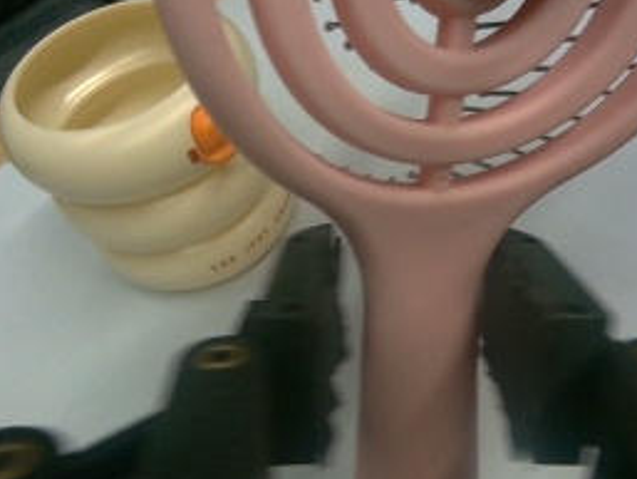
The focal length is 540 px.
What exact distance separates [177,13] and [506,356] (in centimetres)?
6.5

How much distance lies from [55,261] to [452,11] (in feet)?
0.908

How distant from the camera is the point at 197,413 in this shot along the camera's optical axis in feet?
0.203

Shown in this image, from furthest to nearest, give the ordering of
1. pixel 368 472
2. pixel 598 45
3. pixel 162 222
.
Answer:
pixel 162 222
pixel 368 472
pixel 598 45

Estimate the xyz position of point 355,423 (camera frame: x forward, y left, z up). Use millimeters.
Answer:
(214, -15, -74)

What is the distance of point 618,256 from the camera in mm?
233

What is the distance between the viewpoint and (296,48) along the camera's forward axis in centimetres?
6.4

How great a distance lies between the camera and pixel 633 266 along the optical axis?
0.751 feet

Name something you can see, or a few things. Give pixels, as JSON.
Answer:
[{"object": "cream ring-shaped container", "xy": [149, 152]}]

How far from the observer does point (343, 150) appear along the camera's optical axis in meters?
0.300

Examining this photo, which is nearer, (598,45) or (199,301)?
(598,45)

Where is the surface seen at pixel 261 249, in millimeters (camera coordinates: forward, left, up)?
(257, 26, -5)

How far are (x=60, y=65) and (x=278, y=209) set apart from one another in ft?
0.363

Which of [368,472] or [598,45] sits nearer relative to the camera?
[598,45]

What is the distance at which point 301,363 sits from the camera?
0.075 meters

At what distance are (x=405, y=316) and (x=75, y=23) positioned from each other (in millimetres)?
218

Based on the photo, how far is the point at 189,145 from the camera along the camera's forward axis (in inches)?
7.68

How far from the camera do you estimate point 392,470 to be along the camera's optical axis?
0.090m
